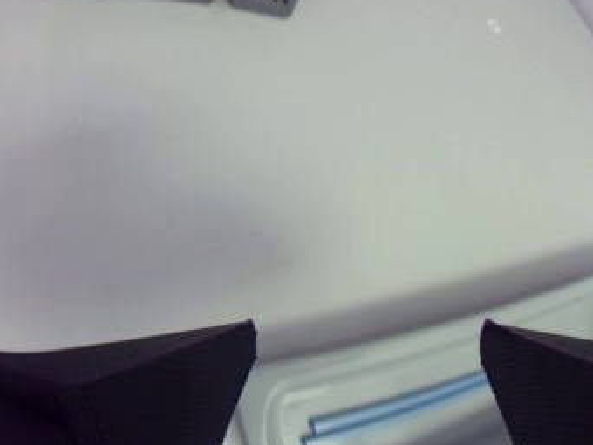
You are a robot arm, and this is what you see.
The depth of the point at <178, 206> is 21.5 cm.
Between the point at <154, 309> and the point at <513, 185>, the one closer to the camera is the point at <154, 309>.
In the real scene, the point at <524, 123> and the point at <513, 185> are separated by 7.5 cm, point to point.
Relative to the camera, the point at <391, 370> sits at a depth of 20.8 cm.
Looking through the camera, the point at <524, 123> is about 30.7 cm away.
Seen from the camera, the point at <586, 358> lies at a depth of 5.1 cm.
